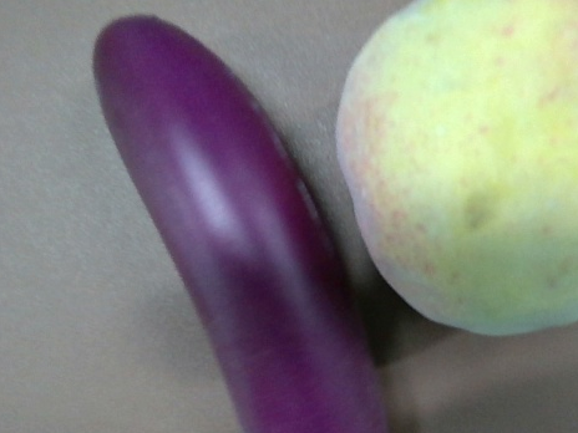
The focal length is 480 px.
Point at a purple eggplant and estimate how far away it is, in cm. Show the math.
Position in the image: (219, 184)
Edge pixels: (201, 317), (339, 261)
Size in pixels = √((339 − 201)² + (317 − 261)²) = 149 px
Physical size ≈ 3.7 cm
Distance from the camera = focal length × physical size ÷ size in pixels = 480 × 3.7 ÷ 149 = 11.9 cm
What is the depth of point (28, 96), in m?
0.14
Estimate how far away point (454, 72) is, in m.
0.08
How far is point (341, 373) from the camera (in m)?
0.12
